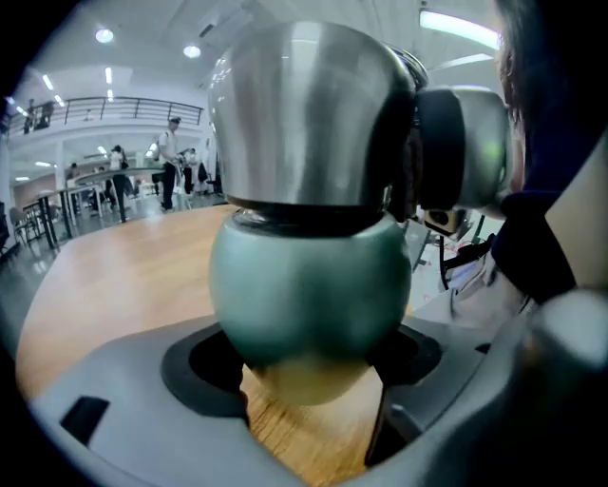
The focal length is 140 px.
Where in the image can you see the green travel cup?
(309,285)

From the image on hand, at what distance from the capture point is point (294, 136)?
0.035 metres
